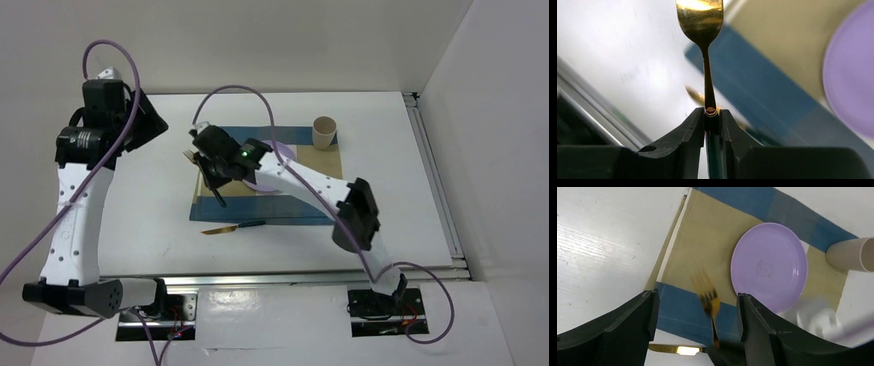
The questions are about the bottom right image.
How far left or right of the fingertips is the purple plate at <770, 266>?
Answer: About 5.8 inches to the right, I think.
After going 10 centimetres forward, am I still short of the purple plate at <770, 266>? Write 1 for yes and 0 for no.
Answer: 1
